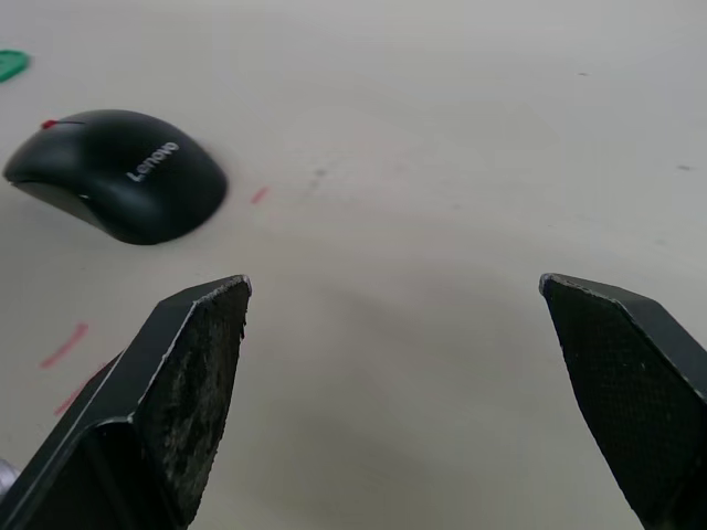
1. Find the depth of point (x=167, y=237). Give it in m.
The camera is 0.199 meters from point (x=167, y=237).
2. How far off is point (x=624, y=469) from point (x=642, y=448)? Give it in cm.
approx 0.7 centimeters
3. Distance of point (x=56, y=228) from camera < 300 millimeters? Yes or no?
Yes
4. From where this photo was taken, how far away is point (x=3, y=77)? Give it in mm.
Estimated at 301 millimeters.
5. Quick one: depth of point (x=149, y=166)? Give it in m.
0.193 meters from the camera.
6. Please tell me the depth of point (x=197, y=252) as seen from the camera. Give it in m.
Close to 0.196 meters.
